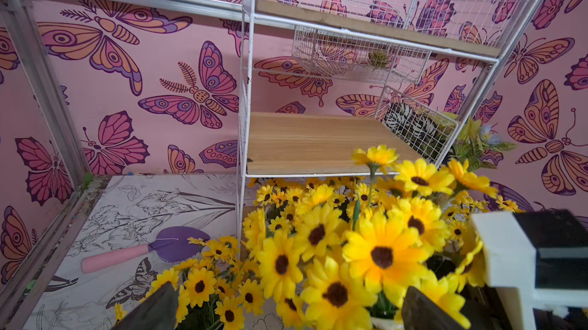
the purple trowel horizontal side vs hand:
Left.
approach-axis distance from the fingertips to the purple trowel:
0.266 m.
